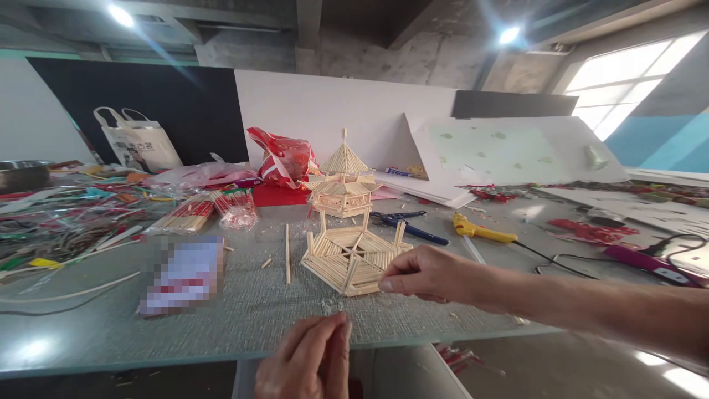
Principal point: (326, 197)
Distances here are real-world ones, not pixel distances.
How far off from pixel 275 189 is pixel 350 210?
0.34 metres

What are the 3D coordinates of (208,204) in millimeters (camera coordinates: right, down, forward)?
(-338, 26, 498)

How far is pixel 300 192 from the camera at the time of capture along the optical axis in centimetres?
65.6

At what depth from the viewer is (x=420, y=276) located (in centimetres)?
16.6

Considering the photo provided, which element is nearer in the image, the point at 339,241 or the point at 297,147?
the point at 339,241

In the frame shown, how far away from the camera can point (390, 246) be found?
1.163 feet

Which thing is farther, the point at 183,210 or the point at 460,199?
the point at 460,199

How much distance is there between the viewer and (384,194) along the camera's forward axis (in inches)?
26.31

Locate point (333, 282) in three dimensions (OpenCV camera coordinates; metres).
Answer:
(0.009, 0.173, 0.269)

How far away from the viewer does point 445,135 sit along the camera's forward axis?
3.065 feet

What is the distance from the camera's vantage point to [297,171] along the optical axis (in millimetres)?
717

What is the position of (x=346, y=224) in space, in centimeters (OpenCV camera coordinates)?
(4.8, 9.0, 45.2)

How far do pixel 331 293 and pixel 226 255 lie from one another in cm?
21.5

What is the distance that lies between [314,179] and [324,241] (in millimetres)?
265

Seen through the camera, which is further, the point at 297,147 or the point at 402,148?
the point at 402,148

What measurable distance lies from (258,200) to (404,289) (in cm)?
52.2

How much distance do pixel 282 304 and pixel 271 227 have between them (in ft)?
0.76

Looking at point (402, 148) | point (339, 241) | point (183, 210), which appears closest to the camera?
point (339, 241)

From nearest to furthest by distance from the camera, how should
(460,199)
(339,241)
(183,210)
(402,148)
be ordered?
1. (339,241)
2. (183,210)
3. (460,199)
4. (402,148)

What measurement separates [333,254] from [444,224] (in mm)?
339

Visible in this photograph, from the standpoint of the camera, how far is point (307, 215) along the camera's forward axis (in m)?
0.49

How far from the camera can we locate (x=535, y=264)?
1.109ft

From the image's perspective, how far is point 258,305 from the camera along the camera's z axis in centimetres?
24.0
